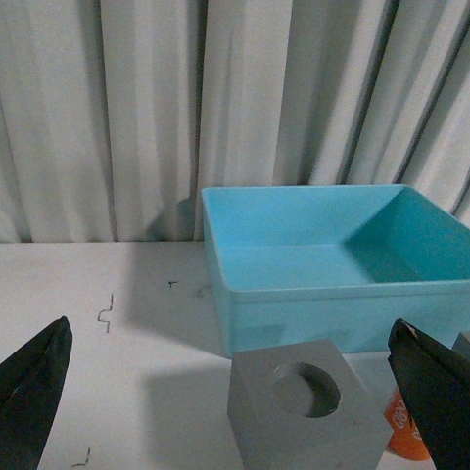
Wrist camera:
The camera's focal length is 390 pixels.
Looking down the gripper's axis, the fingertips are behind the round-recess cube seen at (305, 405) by 116mm.
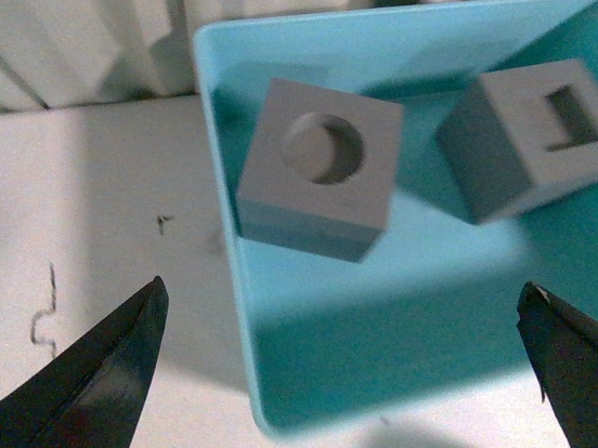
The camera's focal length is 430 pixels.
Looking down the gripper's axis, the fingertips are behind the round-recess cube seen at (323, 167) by 159mm.
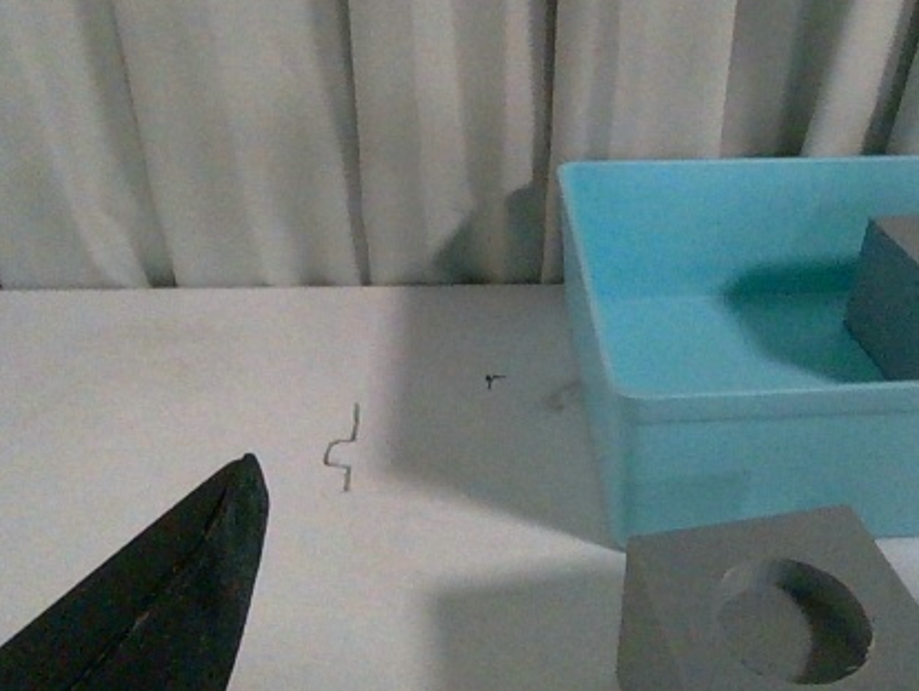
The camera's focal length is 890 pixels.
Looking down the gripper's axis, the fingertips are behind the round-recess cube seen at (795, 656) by 117mm.
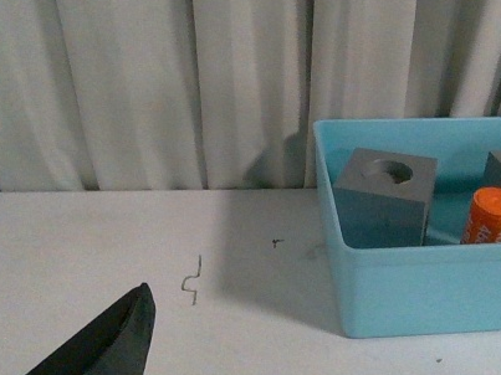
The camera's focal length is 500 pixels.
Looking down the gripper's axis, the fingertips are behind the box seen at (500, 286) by 223mm.
